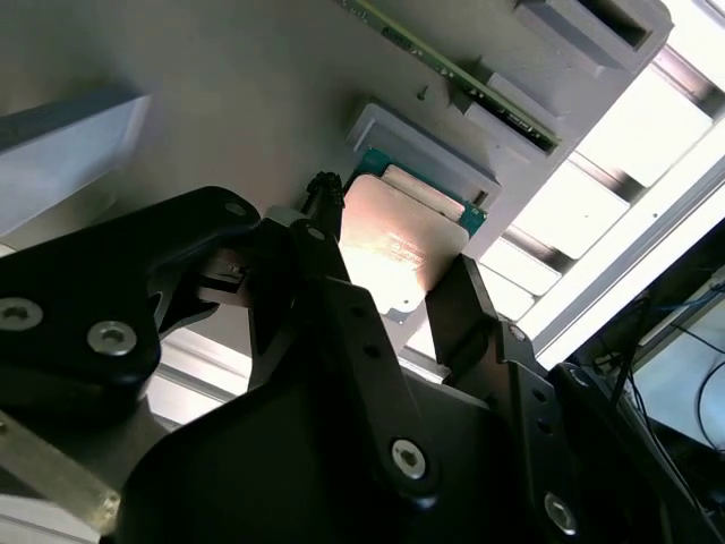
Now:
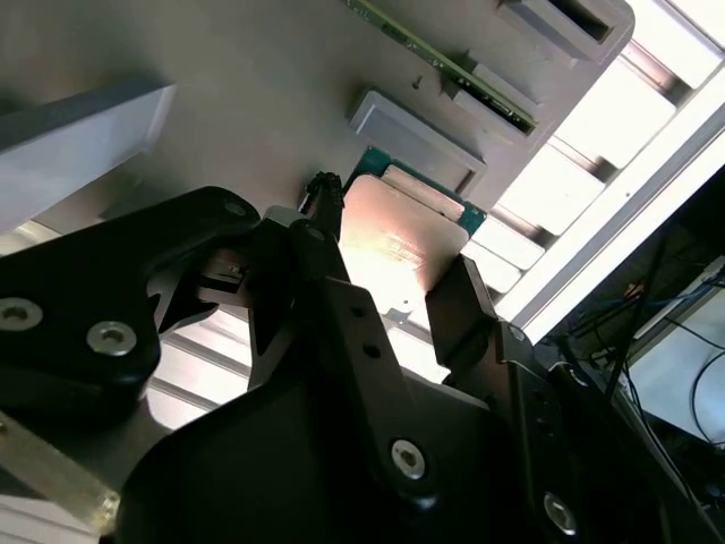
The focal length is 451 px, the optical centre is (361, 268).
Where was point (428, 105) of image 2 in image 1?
[435, 119]
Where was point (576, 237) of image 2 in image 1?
[595, 261]
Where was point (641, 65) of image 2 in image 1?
[674, 72]
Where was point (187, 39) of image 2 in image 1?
[162, 43]
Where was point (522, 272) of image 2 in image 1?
[536, 298]
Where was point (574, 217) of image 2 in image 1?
[594, 239]
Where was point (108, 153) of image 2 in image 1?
[69, 175]
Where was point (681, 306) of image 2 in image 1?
[687, 312]
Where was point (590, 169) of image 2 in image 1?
[613, 187]
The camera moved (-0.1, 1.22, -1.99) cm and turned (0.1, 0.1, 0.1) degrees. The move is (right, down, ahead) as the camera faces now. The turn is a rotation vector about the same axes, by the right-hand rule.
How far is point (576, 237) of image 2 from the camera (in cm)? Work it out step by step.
Same point in image 1: (595, 261)
Lens distortion: small
Corrected for the turn = (595, 261) rotated by (-0.1, -0.1, -0.1) degrees = (594, 261)
Parallax in y = 261 − 237 = 24 px
Pixels from centre = 261 − 268 = -7 px
Depth = (focal length × move down − pixels from centre × move ahead) / parallax = (451 × 1.22 − (-7) × (-1.99)) / 24 = (550.22 − 13.93) / 24 = 536.29 / 24 = 22.3 cm
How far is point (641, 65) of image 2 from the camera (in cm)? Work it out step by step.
Same point in image 1: (674, 72)
Lens distortion: small
Corrected for the turn = (674, 72) rotated by (-0.1, -0.1, -0.1) degrees = (672, 73)
Parallax in x = 672 − 641 = 31 px
Pixels from centre = 672 − 361 = 311 px
Depth = (focal length × move right − pixels from centre × move ahead) / parallax = (451 × (-0.1) − 311 × (-1.99)) / 31 = (-45.1 − (-618.89)) / 31 = 573.79 / 31 = 18.5 cm
